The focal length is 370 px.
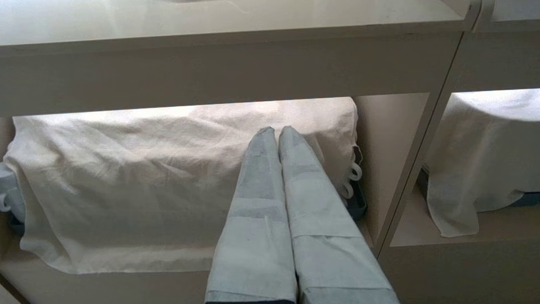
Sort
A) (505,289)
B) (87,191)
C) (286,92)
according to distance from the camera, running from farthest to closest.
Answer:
(505,289)
(87,191)
(286,92)

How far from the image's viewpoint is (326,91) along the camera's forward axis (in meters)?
0.503

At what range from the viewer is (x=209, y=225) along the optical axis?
2.535 feet

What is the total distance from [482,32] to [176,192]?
58.0 cm

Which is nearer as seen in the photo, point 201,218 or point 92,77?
point 92,77

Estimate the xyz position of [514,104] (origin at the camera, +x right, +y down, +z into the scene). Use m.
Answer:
(0.485, -0.094, 0.755)

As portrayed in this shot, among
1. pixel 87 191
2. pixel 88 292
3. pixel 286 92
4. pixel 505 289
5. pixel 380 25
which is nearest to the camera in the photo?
pixel 380 25

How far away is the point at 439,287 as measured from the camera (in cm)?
94.0

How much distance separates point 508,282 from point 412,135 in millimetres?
623

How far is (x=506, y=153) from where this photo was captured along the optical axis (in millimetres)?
761

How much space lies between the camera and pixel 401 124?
626 mm

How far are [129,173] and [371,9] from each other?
0.538 meters

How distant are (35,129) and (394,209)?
2.492 feet

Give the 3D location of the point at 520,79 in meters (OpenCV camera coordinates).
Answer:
(0.342, -0.098, 0.521)

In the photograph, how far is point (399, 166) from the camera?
64.5 centimetres

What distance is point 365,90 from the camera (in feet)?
1.677

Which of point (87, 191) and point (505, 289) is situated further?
point (505, 289)

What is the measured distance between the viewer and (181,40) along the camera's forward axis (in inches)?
16.77

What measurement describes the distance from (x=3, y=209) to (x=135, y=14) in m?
0.527

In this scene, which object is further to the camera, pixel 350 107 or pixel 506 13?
pixel 350 107

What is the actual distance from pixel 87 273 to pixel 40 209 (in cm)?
16.8

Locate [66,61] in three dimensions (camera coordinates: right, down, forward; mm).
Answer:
(-247, -110, 430)

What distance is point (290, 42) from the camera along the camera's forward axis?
44.4cm
